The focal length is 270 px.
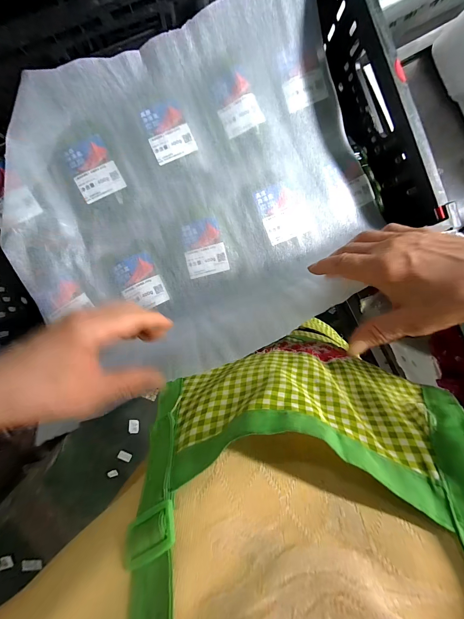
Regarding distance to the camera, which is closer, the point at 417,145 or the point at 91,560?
the point at 91,560

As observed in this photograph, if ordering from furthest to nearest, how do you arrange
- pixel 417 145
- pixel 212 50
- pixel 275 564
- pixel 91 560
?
pixel 212 50, pixel 417 145, pixel 91 560, pixel 275 564

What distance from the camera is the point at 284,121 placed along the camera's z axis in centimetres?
36.3

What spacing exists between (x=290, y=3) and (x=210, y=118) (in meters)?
0.167

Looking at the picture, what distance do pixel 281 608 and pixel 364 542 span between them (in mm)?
50

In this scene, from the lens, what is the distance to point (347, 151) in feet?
1.236

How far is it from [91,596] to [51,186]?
43.2 centimetres

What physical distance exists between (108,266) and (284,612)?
1.263ft

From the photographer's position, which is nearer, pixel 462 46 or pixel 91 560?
pixel 91 560

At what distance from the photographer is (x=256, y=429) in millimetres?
158

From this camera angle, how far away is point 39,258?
36.9cm

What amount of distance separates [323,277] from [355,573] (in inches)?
9.64

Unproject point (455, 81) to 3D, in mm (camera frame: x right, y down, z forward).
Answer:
(377, -385, 410)

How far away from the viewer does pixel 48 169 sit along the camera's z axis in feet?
1.232

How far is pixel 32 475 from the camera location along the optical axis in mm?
1183

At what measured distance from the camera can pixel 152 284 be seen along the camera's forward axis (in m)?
0.390

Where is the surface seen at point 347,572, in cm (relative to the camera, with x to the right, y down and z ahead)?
(5.5, 12.3, 13.6)

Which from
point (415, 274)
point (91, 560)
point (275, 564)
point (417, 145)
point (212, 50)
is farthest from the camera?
point (212, 50)

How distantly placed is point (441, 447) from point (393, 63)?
393 millimetres

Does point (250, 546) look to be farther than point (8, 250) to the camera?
No

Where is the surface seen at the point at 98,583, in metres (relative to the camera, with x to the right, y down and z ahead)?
(-0.067, 0.139, 0.153)

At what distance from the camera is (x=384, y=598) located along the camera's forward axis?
0.128 m

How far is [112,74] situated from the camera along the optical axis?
0.341 meters
